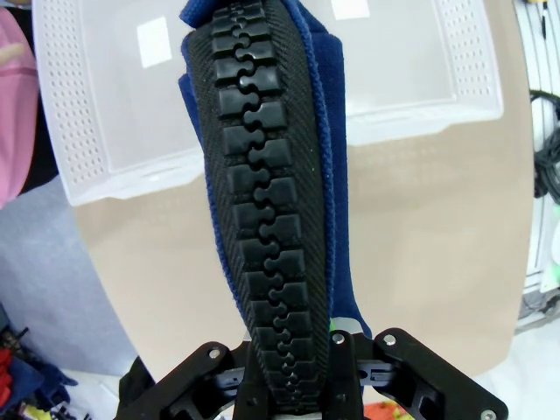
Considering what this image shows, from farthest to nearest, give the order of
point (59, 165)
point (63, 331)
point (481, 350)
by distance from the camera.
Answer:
1. point (63, 331)
2. point (481, 350)
3. point (59, 165)

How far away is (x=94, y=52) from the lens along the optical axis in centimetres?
29.2

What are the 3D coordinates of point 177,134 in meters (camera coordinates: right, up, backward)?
(-0.112, 0.086, -0.321)

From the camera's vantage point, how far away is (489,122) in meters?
0.295

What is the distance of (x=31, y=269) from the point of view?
5.087ft

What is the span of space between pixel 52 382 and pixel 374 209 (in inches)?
113.18

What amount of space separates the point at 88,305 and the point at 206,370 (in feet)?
6.292

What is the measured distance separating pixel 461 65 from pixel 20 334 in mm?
2891

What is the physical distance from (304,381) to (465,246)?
350mm

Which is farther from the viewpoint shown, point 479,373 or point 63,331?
point 63,331

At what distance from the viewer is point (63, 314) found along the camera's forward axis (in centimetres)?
163.7

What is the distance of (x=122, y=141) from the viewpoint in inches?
12.87

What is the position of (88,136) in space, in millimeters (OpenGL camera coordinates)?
(-219, 90, -307)

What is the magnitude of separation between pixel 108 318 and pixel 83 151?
1654 mm

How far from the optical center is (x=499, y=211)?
328mm

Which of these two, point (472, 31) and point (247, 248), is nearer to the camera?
point (247, 248)

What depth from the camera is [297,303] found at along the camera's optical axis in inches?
2.54

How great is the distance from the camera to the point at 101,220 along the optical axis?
1.202ft

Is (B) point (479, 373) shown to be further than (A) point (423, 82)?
Yes

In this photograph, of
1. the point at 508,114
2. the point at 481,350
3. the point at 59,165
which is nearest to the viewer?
the point at 59,165

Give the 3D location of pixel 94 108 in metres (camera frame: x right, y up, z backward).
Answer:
(-0.219, 0.124, -0.313)

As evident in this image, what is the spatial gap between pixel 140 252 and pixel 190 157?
5.88 inches

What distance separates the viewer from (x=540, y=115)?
398 millimetres
